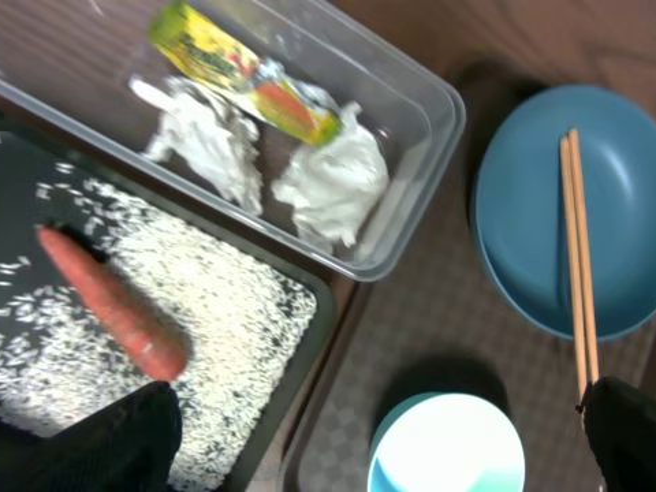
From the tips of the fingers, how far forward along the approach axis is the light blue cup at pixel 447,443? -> 0.18 m
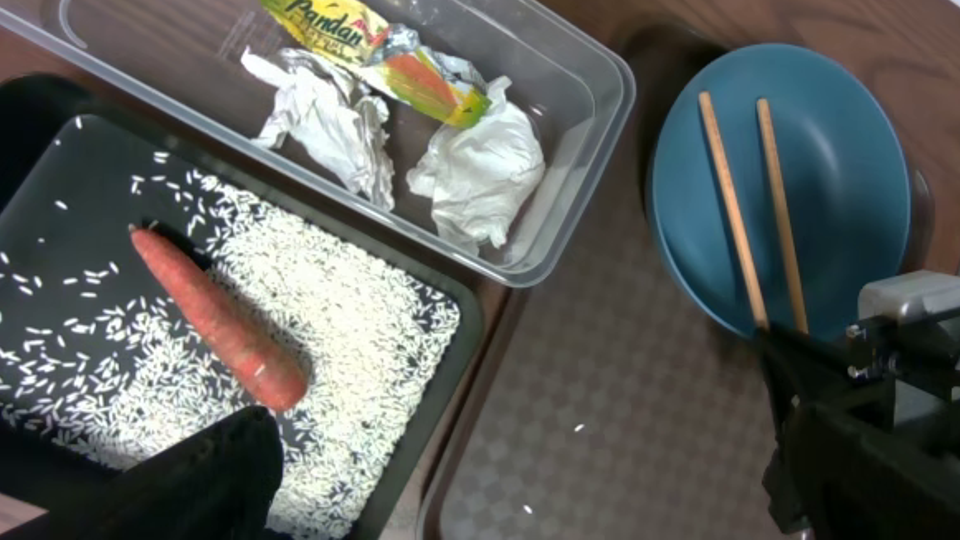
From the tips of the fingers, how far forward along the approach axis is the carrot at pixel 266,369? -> 0.16 m
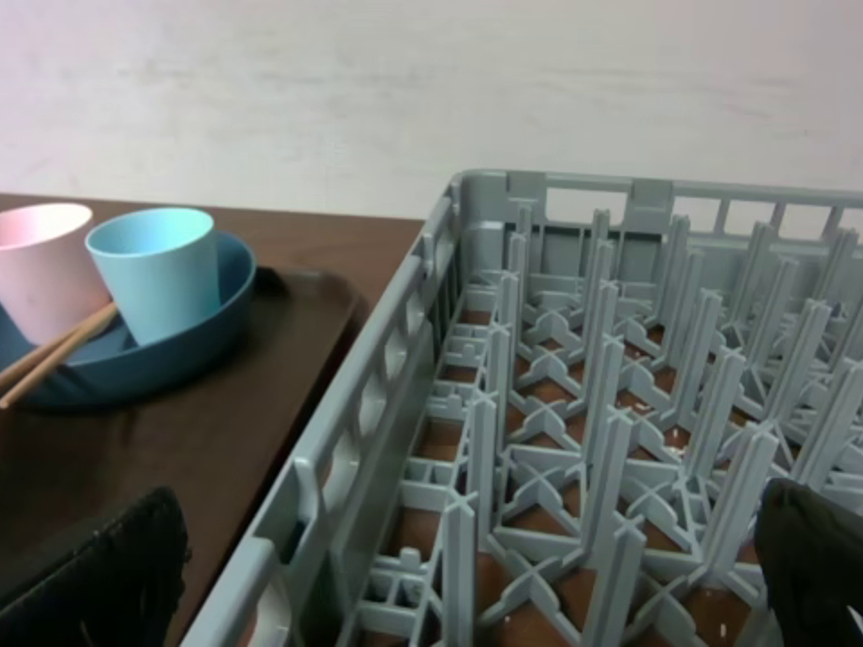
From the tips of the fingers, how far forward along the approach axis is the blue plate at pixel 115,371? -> 0.22 m
